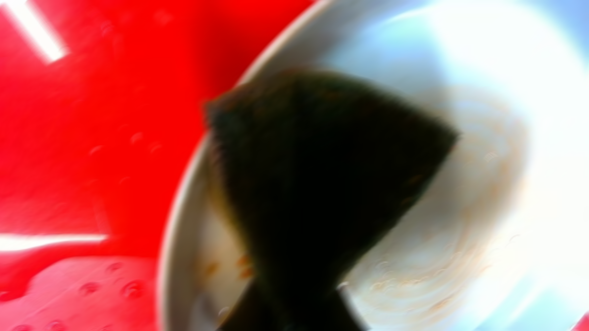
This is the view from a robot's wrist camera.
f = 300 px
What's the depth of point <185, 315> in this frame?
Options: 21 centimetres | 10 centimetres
10 centimetres
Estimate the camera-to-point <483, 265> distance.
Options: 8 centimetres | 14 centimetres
14 centimetres
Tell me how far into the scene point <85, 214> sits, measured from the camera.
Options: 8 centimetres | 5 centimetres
8 centimetres
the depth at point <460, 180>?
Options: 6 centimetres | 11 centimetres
11 centimetres
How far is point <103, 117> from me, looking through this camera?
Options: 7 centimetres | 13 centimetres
7 centimetres
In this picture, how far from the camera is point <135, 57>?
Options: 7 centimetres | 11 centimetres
7 centimetres
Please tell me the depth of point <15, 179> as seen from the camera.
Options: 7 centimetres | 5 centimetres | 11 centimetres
7 centimetres
